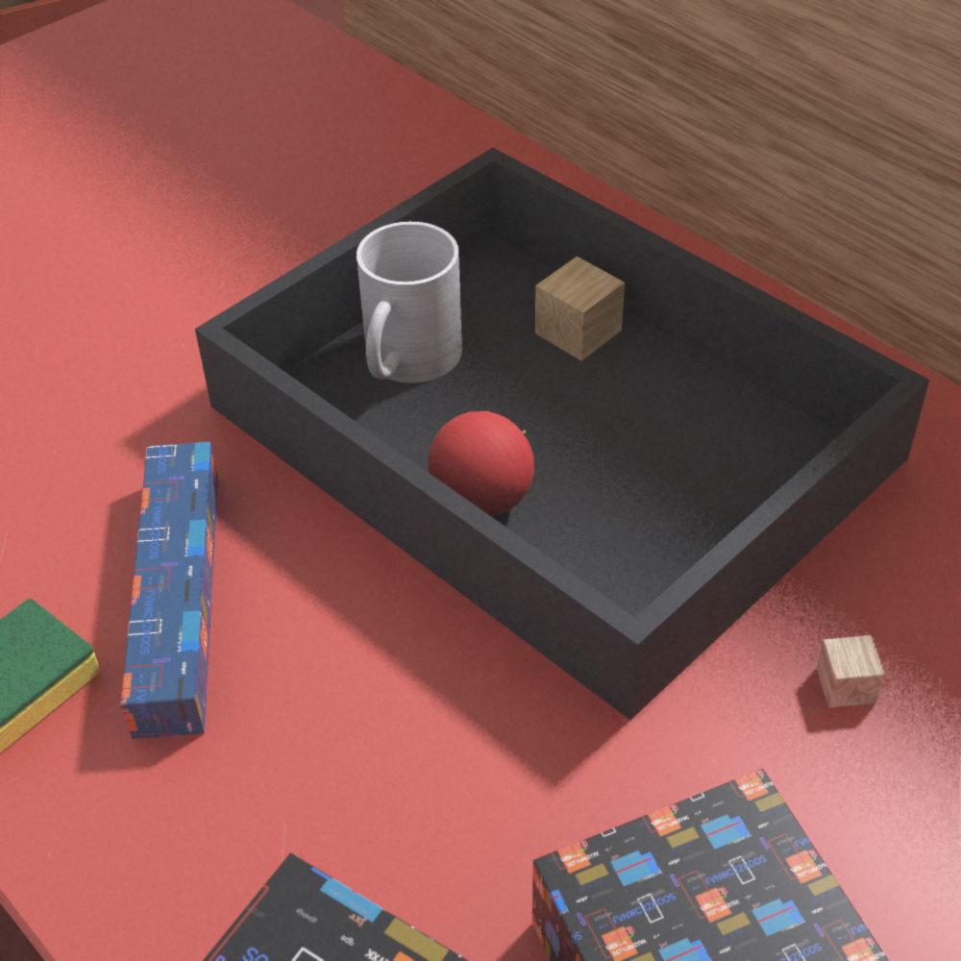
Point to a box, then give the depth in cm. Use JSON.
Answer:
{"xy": [172, 594], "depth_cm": 91.2}

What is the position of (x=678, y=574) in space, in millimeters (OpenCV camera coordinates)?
(129, 61, 959)

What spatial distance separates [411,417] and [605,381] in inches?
5.76

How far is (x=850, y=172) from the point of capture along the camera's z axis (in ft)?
4.223

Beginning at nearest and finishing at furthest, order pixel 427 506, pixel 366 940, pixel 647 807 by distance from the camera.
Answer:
pixel 366 940 < pixel 647 807 < pixel 427 506

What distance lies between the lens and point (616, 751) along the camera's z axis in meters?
0.870

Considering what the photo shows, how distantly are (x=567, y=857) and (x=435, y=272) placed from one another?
49.7cm

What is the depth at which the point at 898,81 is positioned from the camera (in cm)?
119.9

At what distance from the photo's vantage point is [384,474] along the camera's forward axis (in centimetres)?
94.0

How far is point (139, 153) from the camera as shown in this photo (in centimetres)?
130.8

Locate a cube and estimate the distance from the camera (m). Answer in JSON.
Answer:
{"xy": [579, 308], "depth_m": 1.073}

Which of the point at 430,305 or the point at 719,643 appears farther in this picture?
the point at 430,305

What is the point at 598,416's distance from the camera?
3.484 feet

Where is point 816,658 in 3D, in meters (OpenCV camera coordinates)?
(0.208, 0.110, 0.914)

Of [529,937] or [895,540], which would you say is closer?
[529,937]

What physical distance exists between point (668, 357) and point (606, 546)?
0.194 metres

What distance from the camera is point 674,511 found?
39.25 inches

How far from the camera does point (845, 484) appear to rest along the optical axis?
95.8 centimetres

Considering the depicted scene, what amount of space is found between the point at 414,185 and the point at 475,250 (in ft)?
0.355
